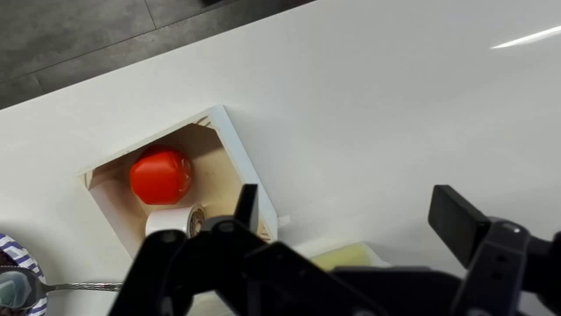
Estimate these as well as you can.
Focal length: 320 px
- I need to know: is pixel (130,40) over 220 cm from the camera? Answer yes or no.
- no
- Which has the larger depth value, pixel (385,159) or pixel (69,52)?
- pixel (69,52)
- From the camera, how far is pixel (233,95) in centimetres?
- 31.8 cm
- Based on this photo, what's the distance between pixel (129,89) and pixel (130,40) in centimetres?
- 94.1 cm
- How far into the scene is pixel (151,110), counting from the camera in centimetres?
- 32.0 cm
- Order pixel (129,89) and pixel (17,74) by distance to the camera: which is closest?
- pixel (129,89)
